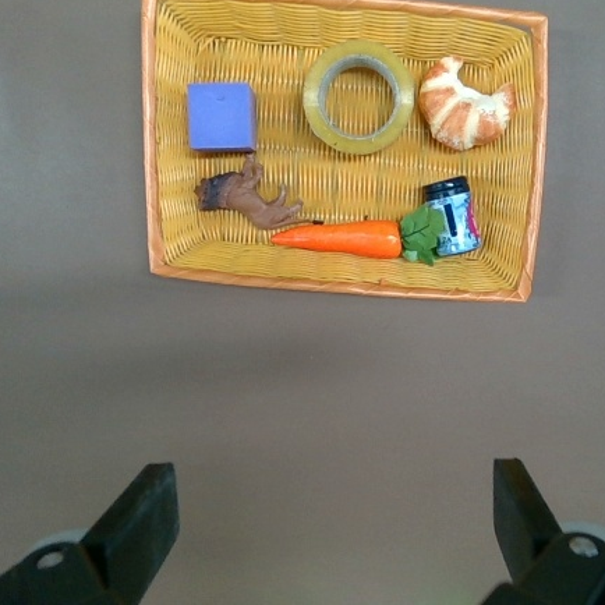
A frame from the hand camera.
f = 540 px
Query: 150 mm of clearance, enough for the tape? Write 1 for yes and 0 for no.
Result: 1
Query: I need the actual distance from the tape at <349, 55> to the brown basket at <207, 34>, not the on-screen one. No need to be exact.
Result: 155 mm
